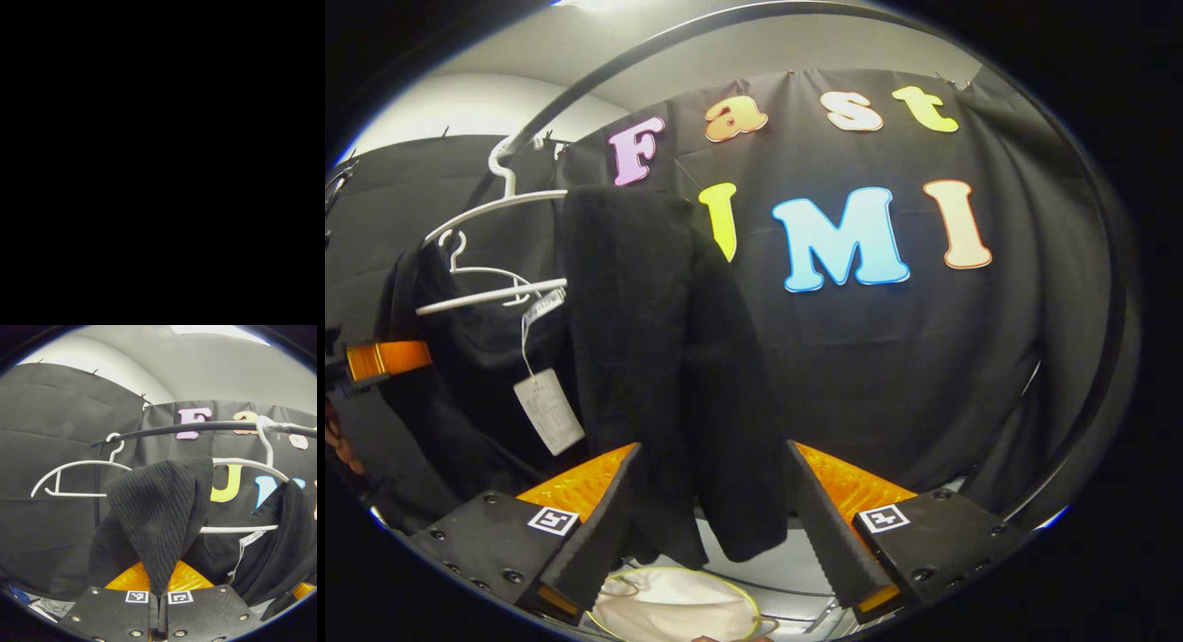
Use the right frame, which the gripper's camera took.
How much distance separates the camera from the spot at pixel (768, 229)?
Roughly 79.5 cm from the viewpoint.
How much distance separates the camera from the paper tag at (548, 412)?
Roughly 20.7 cm from the viewpoint.
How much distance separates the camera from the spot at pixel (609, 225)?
Roughly 19.8 cm from the viewpoint.
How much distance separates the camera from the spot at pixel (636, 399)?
Roughly 20.5 cm from the viewpoint.
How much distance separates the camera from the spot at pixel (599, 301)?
Roughly 20.0 cm from the viewpoint.
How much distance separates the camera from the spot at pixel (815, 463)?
Roughly 11.6 cm from the viewpoint.
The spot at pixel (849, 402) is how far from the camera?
Depth: 79.2 cm.
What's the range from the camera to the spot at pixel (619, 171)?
About 90.5 cm.
